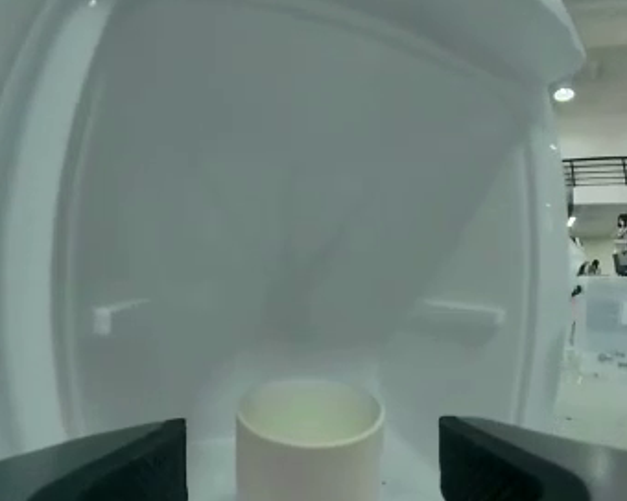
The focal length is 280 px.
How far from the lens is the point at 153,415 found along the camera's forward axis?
252mm

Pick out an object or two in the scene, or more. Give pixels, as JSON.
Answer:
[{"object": "cup", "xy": [308, 476]}]

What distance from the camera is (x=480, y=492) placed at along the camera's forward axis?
0.159 ft

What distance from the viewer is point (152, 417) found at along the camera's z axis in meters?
0.251

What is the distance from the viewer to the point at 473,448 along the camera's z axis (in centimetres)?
5.4
